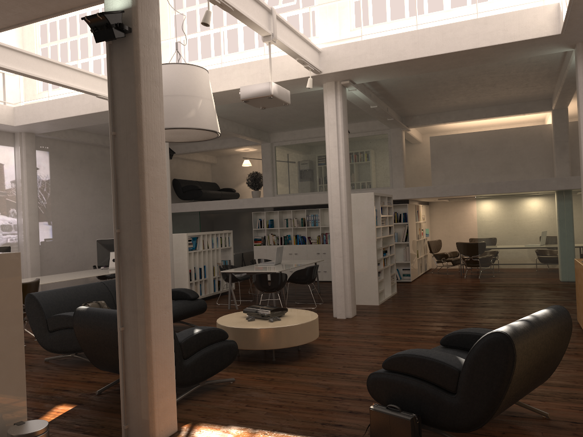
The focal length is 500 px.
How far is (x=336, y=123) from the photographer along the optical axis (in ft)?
34.8

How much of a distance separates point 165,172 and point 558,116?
1331cm

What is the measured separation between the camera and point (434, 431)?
4.57 metres

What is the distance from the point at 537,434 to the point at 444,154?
1275 centimetres

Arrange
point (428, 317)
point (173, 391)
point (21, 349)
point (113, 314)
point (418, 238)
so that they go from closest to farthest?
point (21, 349) → point (173, 391) → point (113, 314) → point (428, 317) → point (418, 238)

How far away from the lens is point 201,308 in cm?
1012

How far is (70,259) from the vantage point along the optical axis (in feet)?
53.2

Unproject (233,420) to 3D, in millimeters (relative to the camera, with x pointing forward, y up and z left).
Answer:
(5356, -2141, 613)

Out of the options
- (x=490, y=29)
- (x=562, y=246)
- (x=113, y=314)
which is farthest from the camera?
(x=562, y=246)

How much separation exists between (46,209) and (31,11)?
32.9 ft

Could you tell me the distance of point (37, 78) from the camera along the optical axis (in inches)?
379

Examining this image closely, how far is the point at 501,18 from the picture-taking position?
28.5 feet

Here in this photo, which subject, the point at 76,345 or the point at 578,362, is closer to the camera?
the point at 578,362

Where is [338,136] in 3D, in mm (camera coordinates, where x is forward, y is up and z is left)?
(10666, 1738, -992)

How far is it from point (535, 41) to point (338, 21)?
4.11 m

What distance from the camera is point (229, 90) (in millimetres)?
11002

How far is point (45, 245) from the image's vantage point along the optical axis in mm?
15395

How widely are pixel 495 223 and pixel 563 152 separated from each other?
2772 millimetres

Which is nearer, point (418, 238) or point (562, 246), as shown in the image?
point (562, 246)

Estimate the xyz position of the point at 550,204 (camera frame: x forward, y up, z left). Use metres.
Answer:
(14.30, 0.39, -7.34)

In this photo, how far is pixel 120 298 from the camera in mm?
4894

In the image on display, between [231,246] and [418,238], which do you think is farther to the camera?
[418,238]

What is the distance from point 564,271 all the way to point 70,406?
13164 millimetres
